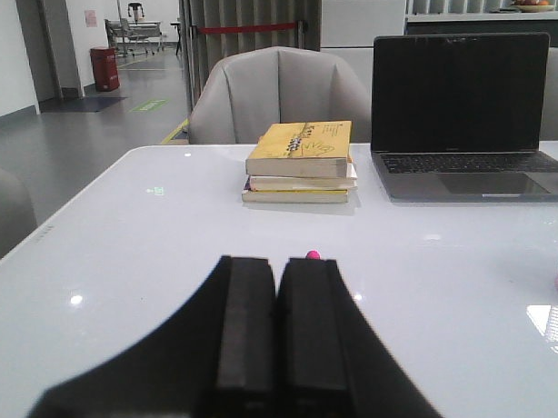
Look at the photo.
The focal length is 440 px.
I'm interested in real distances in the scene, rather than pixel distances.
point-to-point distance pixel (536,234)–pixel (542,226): 2.7cm
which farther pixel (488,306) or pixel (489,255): Pixel (489,255)
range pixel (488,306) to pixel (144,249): 37.3cm
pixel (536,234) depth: 54.1cm
